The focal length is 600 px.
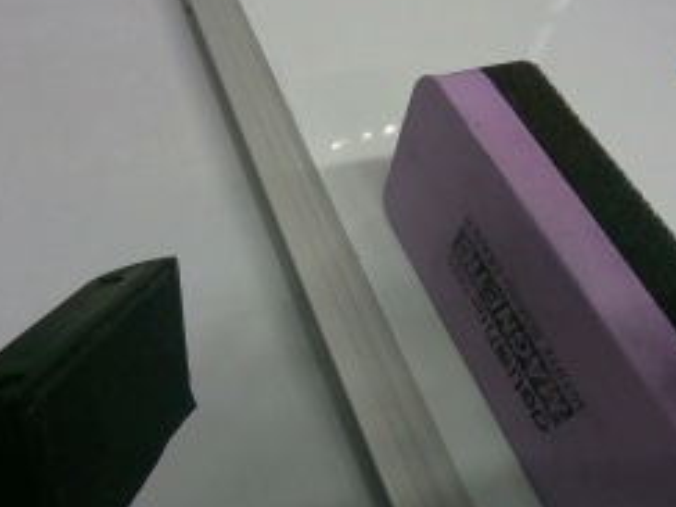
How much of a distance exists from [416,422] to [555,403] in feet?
0.109

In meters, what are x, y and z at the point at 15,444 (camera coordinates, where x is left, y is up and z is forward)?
(0.033, -0.020, 0.065)

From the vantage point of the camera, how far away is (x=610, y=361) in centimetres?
10.0

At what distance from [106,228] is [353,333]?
0.074m

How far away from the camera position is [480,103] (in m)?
0.126

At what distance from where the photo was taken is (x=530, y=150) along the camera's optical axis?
0.119 metres

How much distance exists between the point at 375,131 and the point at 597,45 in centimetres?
11.1

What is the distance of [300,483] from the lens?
0.136 meters

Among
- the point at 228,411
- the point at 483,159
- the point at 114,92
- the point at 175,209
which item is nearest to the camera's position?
the point at 483,159

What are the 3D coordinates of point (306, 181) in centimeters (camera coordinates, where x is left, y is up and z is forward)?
(0.9, 2.1, 17.4)

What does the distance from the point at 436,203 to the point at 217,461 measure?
77mm

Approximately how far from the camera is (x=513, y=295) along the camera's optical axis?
121 millimetres

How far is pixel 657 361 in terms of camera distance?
0.298 feet

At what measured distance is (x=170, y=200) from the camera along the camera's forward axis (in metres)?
0.176

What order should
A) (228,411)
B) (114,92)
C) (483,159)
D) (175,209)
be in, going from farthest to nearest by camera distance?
(114,92)
(175,209)
(228,411)
(483,159)

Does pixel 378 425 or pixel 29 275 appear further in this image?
pixel 29 275

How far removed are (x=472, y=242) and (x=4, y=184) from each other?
129mm

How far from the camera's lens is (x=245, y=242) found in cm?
17.0

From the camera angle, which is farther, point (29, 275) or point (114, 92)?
point (114, 92)

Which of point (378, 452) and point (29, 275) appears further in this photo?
point (29, 275)

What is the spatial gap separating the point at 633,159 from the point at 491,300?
0.355ft

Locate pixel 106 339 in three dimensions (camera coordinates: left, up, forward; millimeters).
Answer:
(29, -11, 77)

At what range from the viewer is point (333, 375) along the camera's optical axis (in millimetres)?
151
